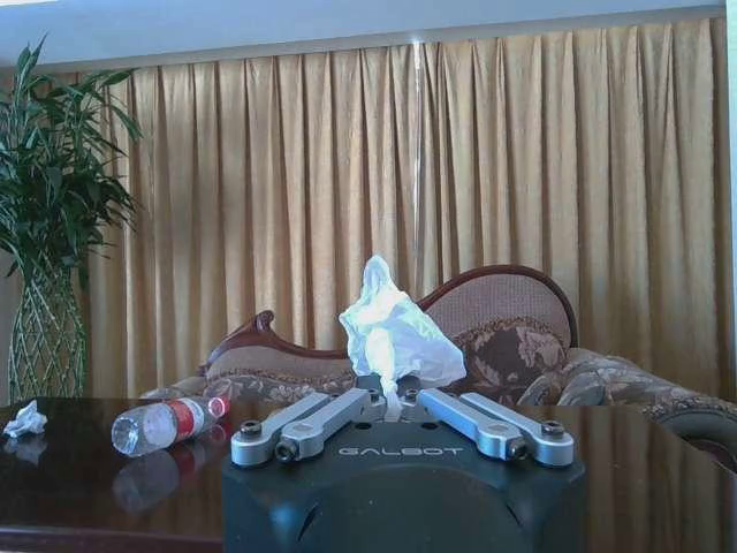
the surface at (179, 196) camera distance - 272 centimeters.
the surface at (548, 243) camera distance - 250 centimeters.
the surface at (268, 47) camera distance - 253 centimeters.
